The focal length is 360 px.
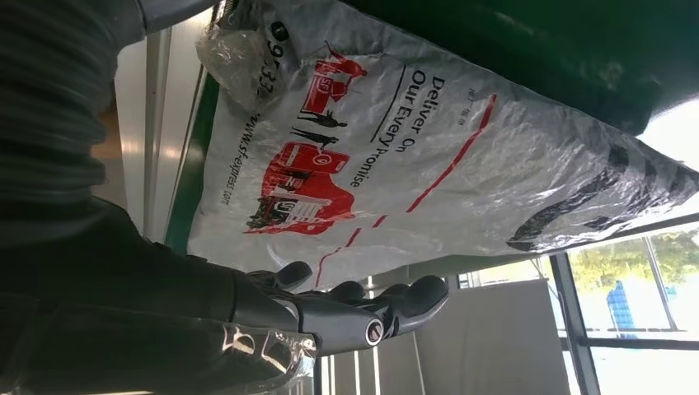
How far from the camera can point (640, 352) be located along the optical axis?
2.372 m

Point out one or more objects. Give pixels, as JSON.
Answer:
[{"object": "package", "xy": [413, 140]}]

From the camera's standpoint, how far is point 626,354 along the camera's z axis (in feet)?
7.972

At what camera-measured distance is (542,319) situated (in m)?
2.654

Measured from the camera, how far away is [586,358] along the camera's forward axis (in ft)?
8.600
